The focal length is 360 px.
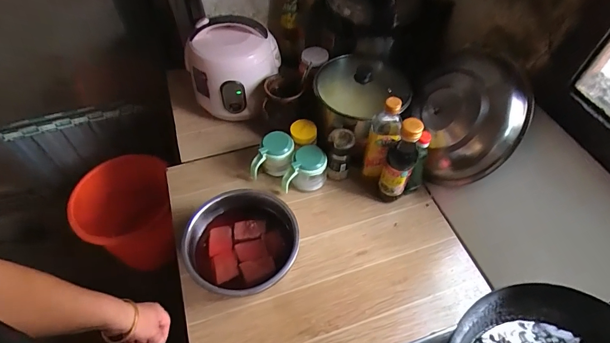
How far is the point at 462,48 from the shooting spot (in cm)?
81.5

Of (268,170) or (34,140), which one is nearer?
(268,170)

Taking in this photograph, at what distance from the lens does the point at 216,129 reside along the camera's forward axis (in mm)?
973

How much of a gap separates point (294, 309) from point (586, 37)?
0.70 metres

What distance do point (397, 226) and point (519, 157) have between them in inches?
11.32

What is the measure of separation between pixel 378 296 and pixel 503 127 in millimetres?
415

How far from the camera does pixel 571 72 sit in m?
0.64

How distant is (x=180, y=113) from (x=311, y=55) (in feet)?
1.27

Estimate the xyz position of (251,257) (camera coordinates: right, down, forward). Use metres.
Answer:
(-0.108, 0.176, 0.738)

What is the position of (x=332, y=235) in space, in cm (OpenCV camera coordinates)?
(6.1, 14.2, 80.0)

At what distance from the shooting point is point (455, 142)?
30.11 inches

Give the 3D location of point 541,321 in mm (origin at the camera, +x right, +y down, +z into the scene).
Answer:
(337, 215, 518)

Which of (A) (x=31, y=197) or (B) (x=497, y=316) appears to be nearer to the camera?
(B) (x=497, y=316)

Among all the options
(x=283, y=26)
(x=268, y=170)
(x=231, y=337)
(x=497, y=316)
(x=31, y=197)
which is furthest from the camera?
(x=31, y=197)

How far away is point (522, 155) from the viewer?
743 millimetres

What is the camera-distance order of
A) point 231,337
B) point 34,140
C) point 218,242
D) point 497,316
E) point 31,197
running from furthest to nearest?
point 31,197 > point 34,140 > point 218,242 > point 231,337 > point 497,316

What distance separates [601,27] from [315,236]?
24.46 inches

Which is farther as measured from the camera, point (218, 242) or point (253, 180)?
point (253, 180)

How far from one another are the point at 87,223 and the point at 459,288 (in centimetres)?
123.1

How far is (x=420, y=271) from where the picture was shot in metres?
0.76

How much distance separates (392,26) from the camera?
2.761 feet

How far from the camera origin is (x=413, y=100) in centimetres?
85.3

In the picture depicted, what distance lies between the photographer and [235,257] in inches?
29.14
